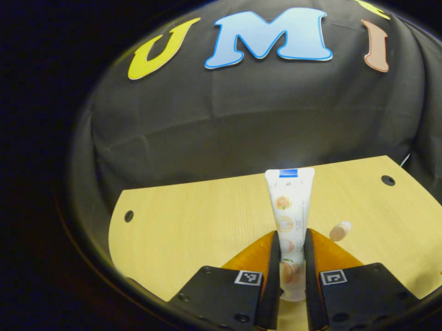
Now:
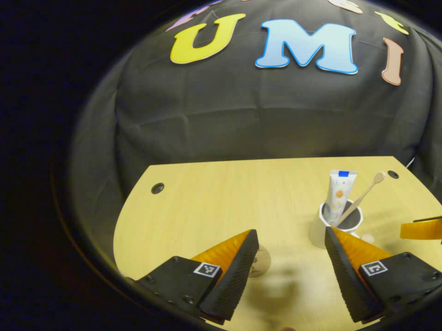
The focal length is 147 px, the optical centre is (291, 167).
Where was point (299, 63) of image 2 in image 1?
[255, 55]
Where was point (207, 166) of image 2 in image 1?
[170, 190]
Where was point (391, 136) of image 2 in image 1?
[383, 133]
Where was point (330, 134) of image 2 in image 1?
[306, 137]
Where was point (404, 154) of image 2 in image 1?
[399, 152]
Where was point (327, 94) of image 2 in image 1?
[296, 89]
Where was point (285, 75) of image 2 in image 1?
[240, 74]
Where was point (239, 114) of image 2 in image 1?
[194, 127]
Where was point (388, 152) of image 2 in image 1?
[380, 152]
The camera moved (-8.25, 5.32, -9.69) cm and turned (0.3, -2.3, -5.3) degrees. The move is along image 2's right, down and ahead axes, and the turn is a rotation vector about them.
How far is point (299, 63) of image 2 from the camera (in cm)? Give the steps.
In image 1: (255, 55)
Lens distortion: too large to triangulate
Estimated depth ≈ 40.1 cm
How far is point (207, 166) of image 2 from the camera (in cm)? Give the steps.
In image 1: (170, 190)
Lens distortion: too large to triangulate
Estimated depth ≈ 45.9 cm
